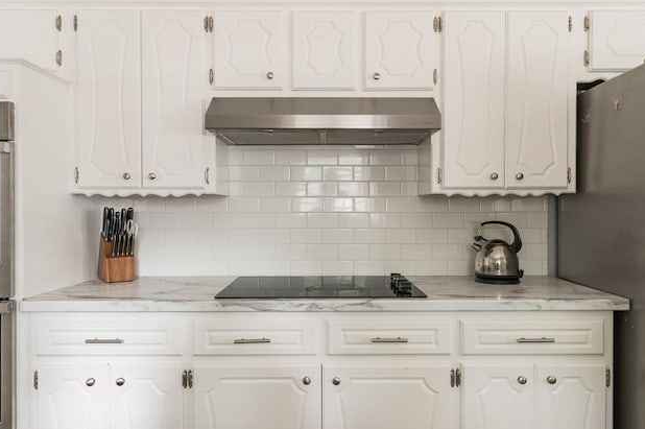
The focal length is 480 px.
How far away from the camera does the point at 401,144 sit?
273cm

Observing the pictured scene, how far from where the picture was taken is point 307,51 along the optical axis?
7.94 ft

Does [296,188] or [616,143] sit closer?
[616,143]

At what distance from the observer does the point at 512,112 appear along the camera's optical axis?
2412mm

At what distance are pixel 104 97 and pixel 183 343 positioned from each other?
4.20ft

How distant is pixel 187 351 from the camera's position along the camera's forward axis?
6.87 ft

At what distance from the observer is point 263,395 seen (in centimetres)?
209

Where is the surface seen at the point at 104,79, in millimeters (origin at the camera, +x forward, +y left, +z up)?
(2417, 1084, 671)

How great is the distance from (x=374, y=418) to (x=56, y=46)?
2.34 metres

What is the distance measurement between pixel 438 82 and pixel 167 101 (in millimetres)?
1360

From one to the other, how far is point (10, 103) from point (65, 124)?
0.35 metres

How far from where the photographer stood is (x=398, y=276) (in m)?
2.62

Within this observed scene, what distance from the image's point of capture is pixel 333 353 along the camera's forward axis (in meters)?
2.10

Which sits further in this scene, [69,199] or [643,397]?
[69,199]

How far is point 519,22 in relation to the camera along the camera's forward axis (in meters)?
2.41

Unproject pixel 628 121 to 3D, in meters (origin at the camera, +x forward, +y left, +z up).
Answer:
(2.02, -1.29, 0.39)

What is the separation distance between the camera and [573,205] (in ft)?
8.29

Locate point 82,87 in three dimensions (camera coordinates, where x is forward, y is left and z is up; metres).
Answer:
(2.42, 1.19, 0.63)

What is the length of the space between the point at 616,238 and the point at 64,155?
261 centimetres

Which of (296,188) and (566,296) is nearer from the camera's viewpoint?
(566,296)

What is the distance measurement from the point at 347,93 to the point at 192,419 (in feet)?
5.52
